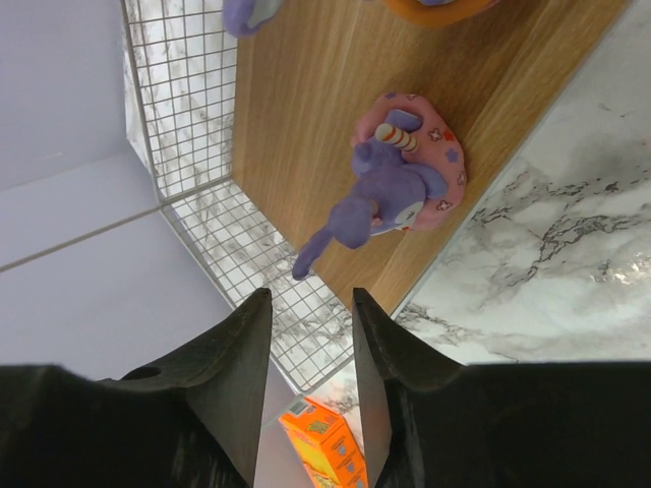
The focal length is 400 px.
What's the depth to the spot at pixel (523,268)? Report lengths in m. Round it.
0.20 m.
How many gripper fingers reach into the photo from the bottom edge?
Two fingers
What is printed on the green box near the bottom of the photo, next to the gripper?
The box near the bottom is orange, not green, and its print is too unclear to read.
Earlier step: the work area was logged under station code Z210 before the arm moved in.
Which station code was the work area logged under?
The work area was logged under station code Z210.
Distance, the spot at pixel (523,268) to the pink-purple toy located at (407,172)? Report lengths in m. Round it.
0.09 m.
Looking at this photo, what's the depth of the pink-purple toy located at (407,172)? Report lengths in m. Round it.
0.16 m.
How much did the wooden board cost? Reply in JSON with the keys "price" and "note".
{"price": null, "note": "The photo can't show what the board cost."}
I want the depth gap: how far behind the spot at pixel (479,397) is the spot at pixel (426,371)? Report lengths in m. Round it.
0.04 m.
